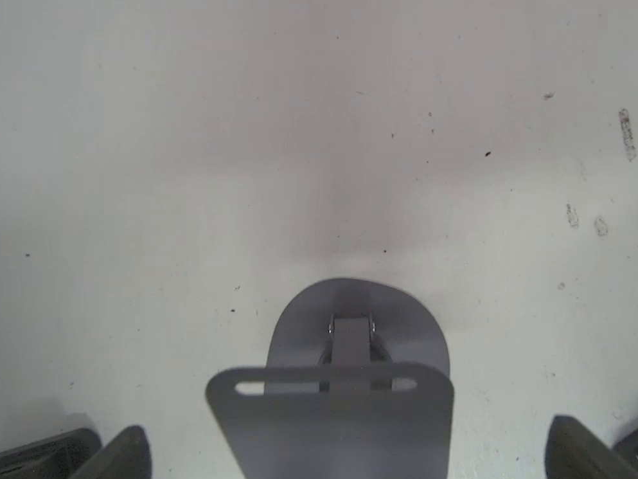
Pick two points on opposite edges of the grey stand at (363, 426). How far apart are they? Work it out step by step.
Real span ~ 5.6 cm
Edge pixels: (220, 426), (450, 426)
Apparent span = 450 - 220 = 230 px
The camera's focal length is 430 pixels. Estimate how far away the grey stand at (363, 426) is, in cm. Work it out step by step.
Depth = focal length * real span / apparent span = 430 * 5.6 / 230 = 10.5 cm
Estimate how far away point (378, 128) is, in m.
0.203
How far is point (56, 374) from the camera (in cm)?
20.4
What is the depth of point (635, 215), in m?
0.192
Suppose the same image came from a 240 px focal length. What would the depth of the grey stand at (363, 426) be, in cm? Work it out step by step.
Depth = focal length * real span / apparent span = 240 * 5.6 / 230 = 5.8 cm
